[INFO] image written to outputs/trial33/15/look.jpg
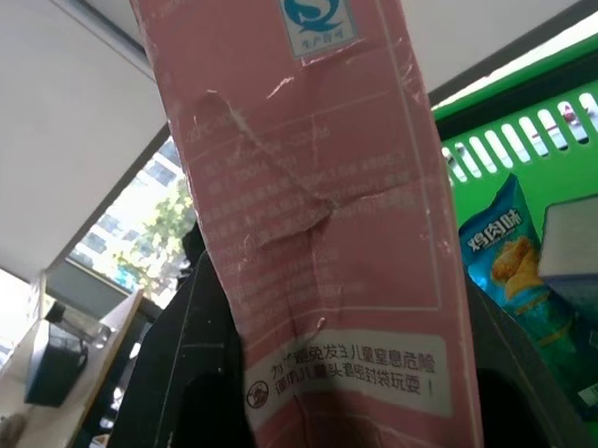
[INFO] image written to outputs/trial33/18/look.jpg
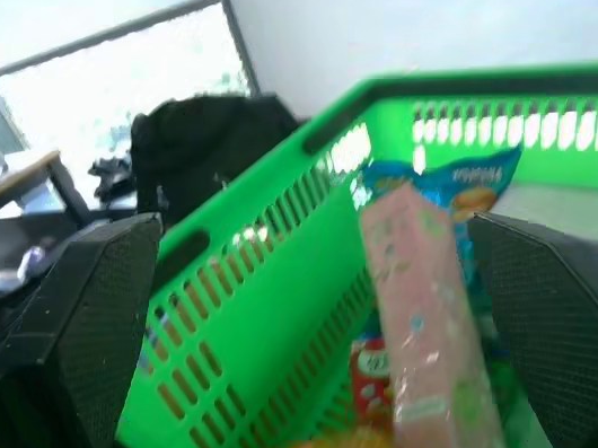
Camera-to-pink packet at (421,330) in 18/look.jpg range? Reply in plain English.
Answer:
The pink packet at (421,330) in 18/look.jpg is at a depth of 228 millimetres.
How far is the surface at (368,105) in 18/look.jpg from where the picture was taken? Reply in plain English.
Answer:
The range from the camera to the surface at (368,105) in 18/look.jpg is 412 millimetres.
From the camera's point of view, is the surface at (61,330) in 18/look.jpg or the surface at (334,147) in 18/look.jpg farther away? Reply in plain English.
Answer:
Of the two, the surface at (334,147) in 18/look.jpg and the surface at (61,330) in 18/look.jpg, the farther is the surface at (334,147) in 18/look.jpg.
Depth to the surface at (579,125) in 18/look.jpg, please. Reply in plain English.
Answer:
Looking through the camera, the surface at (579,125) in 18/look.jpg is about 329 millimetres away.
